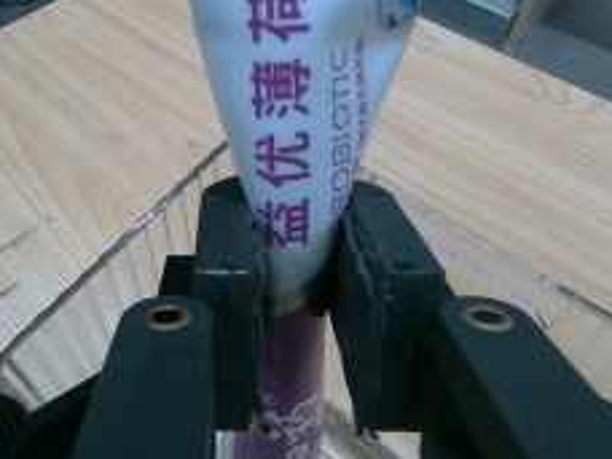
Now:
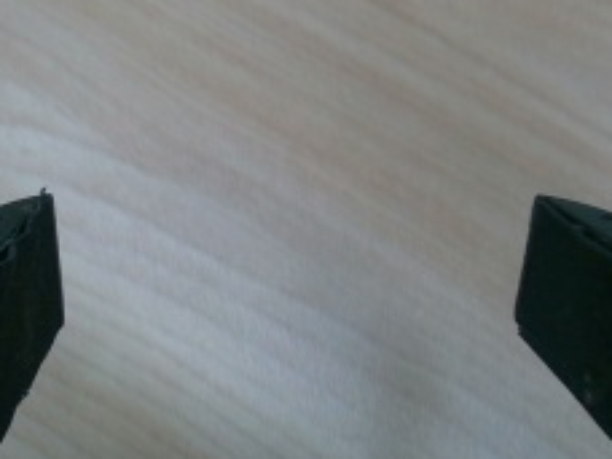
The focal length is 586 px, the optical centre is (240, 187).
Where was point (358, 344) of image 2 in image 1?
out of view
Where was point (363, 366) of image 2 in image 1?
out of view
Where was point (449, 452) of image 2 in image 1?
out of view
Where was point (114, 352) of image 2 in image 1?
out of view
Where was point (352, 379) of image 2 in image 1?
out of view
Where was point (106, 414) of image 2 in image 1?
out of view
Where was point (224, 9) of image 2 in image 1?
out of view
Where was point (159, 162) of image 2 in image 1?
out of view
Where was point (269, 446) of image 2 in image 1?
out of view
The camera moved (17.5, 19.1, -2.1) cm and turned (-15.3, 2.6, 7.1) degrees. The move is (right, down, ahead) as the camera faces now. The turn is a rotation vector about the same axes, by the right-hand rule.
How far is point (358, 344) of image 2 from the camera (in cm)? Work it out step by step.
Match in image 1: out of view, so can't triangulate
Depth by eye: about 14.7 cm
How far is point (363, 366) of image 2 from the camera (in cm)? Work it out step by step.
Match in image 1: out of view, so can't triangulate
Depth by eye: about 14.5 cm
